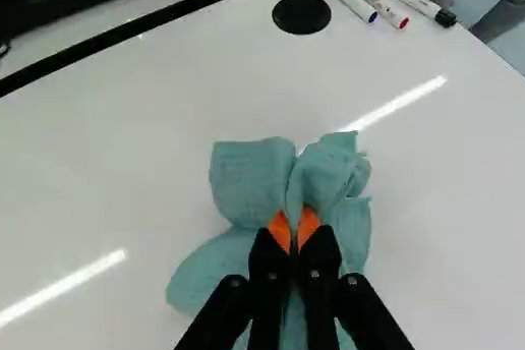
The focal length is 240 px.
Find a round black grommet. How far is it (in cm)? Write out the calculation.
Location: (299, 13)
Edges: (272, 14), (331, 14)
Size in pixels = 331 - 272 = 59 px
Real size: about 9.0 cm
Distance = focal length * real size / size in pixels = 240 * 9.0 / 59 = 36.6 cm
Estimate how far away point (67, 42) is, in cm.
34.6
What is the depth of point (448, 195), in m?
0.262
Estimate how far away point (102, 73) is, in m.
0.329
